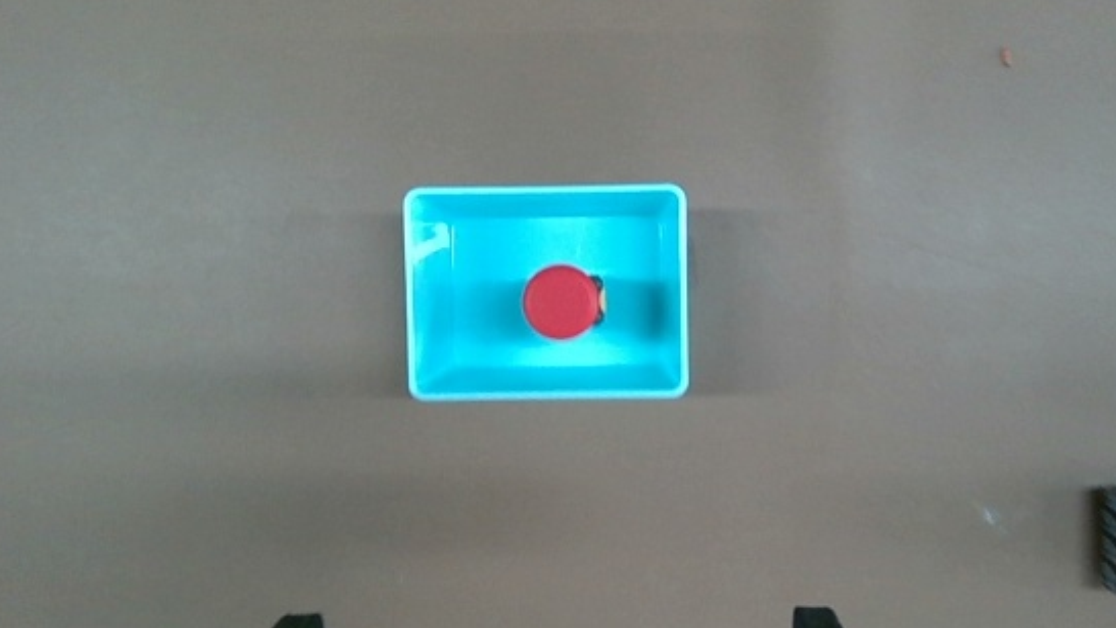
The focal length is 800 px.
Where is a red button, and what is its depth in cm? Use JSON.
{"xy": [556, 299], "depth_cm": 40.9}
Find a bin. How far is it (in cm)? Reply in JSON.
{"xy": [540, 195], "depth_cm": 43.5}
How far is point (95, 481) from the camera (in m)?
0.49
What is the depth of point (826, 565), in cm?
49.0
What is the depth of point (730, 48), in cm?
46.8
